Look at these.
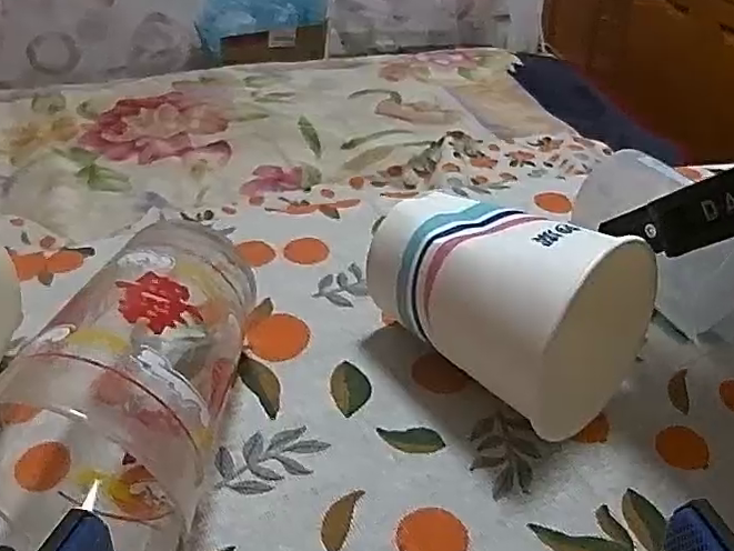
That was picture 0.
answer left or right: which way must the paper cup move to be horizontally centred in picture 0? Left
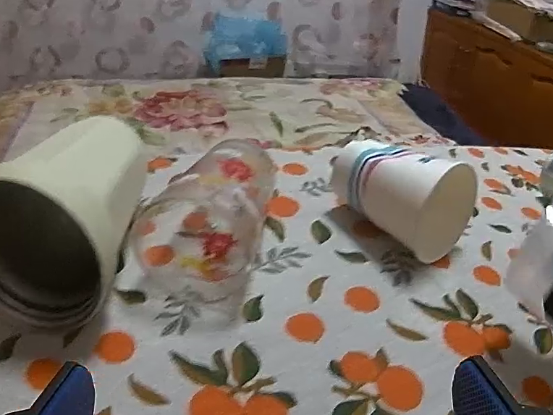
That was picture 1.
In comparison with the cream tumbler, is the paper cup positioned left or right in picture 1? Right
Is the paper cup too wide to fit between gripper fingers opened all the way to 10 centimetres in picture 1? No
